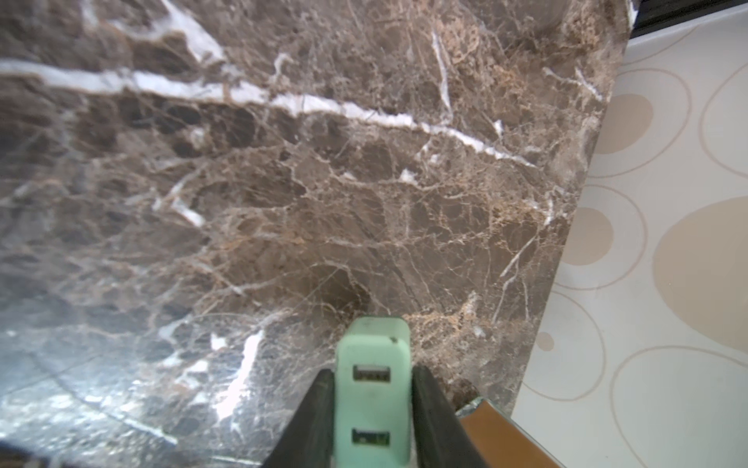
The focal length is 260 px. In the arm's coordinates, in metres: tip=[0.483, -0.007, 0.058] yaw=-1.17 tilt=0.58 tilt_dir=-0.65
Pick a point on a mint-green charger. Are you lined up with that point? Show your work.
Mint-green charger: at (372, 345)
Going straight down, the gripper lands at: (374, 381)
Offset right in the picture ≈ -0.005 m
Offset up in the picture ≈ 0.017 m
Picture right, in the arm's axes = (cos(yaw), sin(yaw)) = (cos(-1.17), sin(-1.17)) = (0.390, -0.921)
Picture up, in the arm's axes = (-sin(yaw), cos(yaw)) = (0.921, 0.390)
Move = offset right × picture right + offset up × picture up = -0.005 × (0.390, -0.921) + 0.017 × (0.921, 0.390) = (0.014, 0.011) m
New position = tip + move = (0.483, -0.007) + (0.014, 0.011) = (0.497, 0.004) m
Length of the move = √(0.014² + 0.011²) = 0.018 m
Lined up (within 0.02 m)? 0.018 < 0.02, so yes
